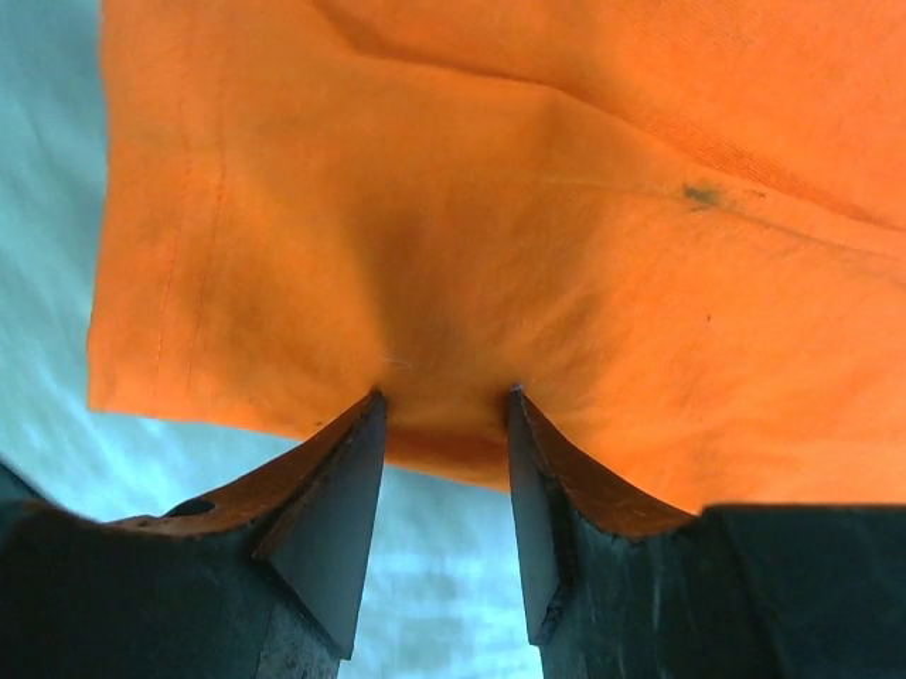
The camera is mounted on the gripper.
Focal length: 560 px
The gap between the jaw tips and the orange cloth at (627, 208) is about 7cm.
